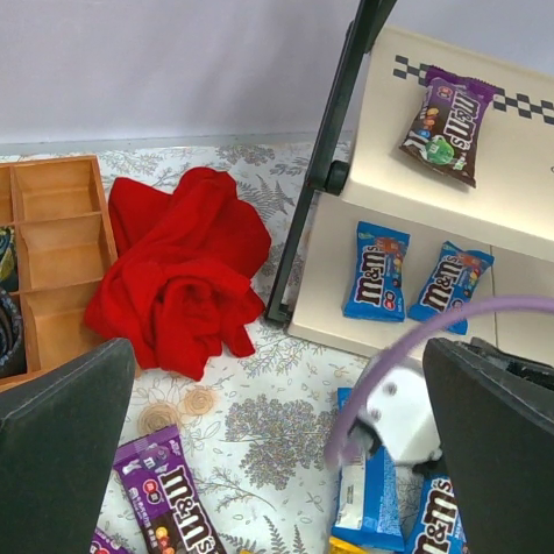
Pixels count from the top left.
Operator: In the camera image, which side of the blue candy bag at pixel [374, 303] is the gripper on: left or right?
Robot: left
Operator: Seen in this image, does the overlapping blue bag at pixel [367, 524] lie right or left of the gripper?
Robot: right
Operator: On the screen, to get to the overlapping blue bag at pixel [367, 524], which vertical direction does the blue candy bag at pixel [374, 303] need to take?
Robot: down
